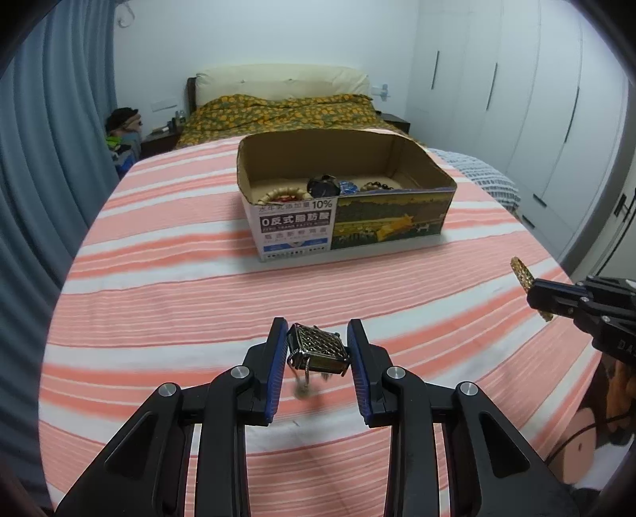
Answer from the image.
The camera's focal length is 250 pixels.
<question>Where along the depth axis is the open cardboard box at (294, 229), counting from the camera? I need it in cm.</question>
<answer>23.8 cm</answer>
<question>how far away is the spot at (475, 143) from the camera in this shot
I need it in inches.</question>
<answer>56.2 in</answer>
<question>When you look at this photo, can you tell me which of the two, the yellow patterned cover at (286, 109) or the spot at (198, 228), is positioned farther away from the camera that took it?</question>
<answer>the yellow patterned cover at (286, 109)</answer>
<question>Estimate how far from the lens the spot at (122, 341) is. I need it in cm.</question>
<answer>17.3 cm</answer>
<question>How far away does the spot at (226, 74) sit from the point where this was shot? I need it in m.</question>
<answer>1.411 m</answer>
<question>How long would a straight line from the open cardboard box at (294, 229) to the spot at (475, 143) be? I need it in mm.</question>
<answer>1930 mm</answer>
